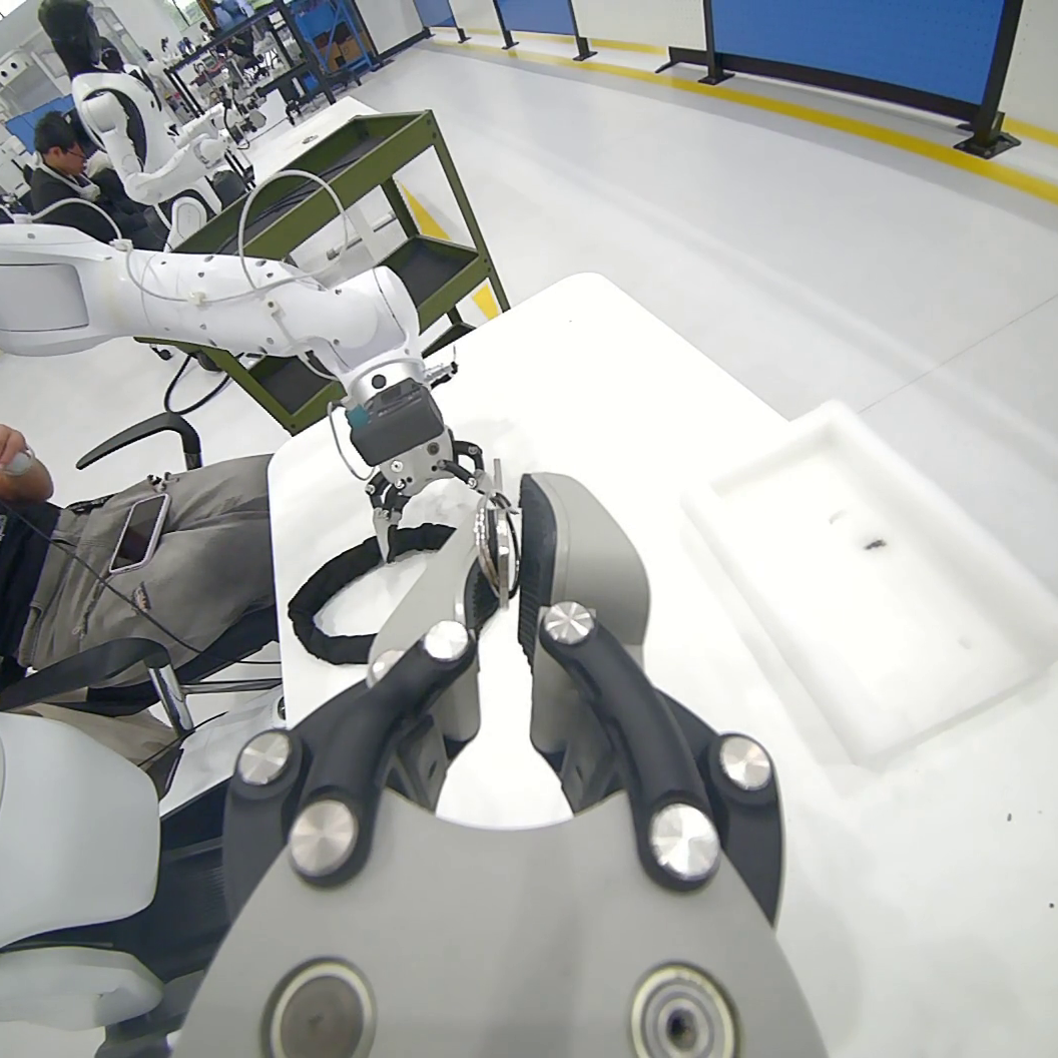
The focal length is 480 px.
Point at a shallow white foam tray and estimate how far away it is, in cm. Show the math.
Position in the image: (894, 607)
Edge pixels: (786, 428), (976, 706)
Span in the image = √((976 - 786)² + (706 - 428)²) = 337 px
Real span ≈ 25.0 cm
Distance = focal length · real span / span in the image = 480 · 25.0 / 337 = 35.6 cm
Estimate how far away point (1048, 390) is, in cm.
102.3
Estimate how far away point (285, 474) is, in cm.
70.6
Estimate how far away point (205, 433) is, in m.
2.140
